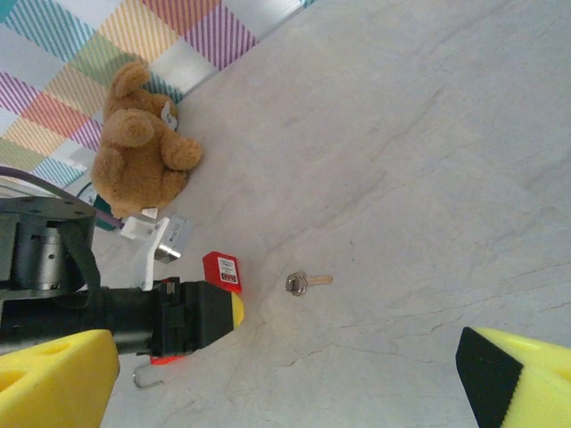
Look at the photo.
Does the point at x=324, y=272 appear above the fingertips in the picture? Yes.
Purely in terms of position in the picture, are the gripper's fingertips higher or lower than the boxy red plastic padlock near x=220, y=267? In the picture, the gripper's fingertips appear lower than the boxy red plastic padlock near x=220, y=267.
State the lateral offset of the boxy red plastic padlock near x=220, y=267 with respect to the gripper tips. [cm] I'd say 7.2 centimetres left.
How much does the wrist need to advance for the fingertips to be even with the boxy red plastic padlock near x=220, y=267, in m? It's 0.266 metres.
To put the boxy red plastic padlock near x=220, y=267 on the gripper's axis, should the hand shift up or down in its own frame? Shift down.
